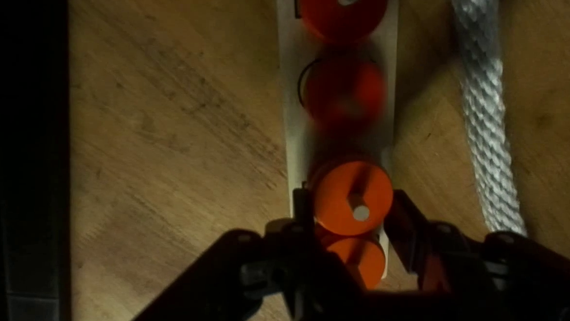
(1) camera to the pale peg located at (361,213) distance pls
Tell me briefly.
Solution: I'd estimate 15.4 centimetres.
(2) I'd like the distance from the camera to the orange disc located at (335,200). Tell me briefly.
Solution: Depth: 15.6 centimetres.
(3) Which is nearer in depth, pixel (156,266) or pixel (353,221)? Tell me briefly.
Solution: Pixel (353,221) sits closer.
